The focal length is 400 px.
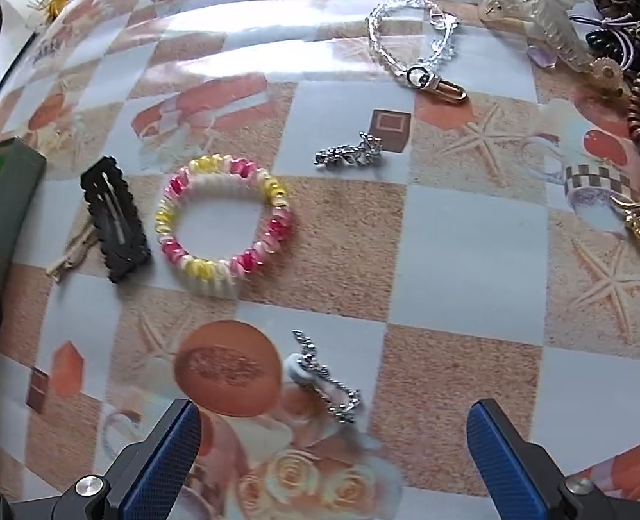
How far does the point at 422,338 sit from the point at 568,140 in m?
0.13

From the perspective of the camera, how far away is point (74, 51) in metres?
0.30

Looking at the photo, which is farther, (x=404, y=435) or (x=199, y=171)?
(x=199, y=171)

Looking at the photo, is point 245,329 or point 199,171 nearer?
point 245,329

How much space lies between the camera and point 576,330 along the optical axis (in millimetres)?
137

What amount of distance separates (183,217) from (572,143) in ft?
0.66

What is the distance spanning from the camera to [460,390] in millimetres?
141

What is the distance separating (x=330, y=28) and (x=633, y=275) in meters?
0.22

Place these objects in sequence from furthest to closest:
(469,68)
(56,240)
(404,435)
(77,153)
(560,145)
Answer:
(77,153), (56,240), (469,68), (560,145), (404,435)

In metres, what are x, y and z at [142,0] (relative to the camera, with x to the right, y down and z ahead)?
(-0.172, -0.258, 0.295)

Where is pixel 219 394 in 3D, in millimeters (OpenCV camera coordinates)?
(-44, 57, 159)

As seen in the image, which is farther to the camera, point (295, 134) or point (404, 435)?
point (295, 134)

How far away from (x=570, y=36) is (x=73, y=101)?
14.14 inches

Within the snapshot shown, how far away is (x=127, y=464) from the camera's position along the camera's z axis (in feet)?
0.25

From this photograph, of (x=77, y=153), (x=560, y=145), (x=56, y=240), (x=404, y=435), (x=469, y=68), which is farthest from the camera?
(x=77, y=153)

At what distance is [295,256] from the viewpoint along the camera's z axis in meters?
0.17

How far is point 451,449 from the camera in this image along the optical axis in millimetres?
133

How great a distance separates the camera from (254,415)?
15.3cm

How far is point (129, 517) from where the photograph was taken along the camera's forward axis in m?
0.06

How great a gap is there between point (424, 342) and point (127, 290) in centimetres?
14.8

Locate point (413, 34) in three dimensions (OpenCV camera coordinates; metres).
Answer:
(0.055, -0.138, 0.206)

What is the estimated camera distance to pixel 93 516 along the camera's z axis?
5.8 cm

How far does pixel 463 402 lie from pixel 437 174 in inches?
3.97
